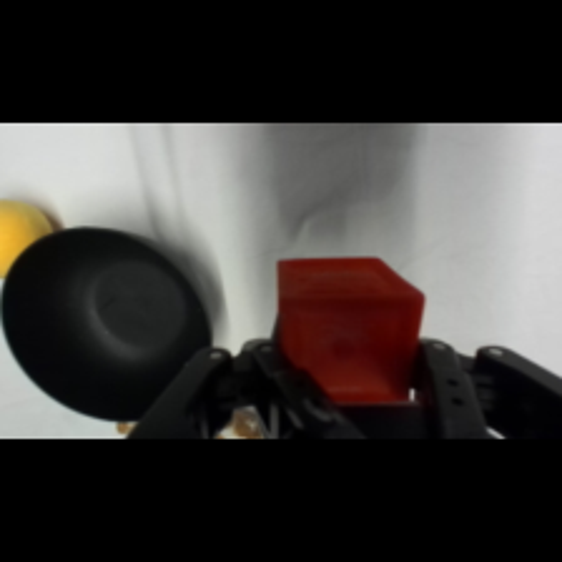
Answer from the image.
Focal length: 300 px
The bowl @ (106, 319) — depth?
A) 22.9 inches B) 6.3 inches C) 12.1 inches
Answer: C
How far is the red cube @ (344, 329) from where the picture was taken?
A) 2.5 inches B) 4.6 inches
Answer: B
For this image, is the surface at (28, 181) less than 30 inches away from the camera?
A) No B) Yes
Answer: B
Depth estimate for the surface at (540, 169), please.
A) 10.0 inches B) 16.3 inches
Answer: A
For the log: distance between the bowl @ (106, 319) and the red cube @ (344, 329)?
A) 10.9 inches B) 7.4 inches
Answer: A
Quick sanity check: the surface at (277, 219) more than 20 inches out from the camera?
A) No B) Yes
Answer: A
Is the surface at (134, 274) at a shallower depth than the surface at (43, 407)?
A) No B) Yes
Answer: B
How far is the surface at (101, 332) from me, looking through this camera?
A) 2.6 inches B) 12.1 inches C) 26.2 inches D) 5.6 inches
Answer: B
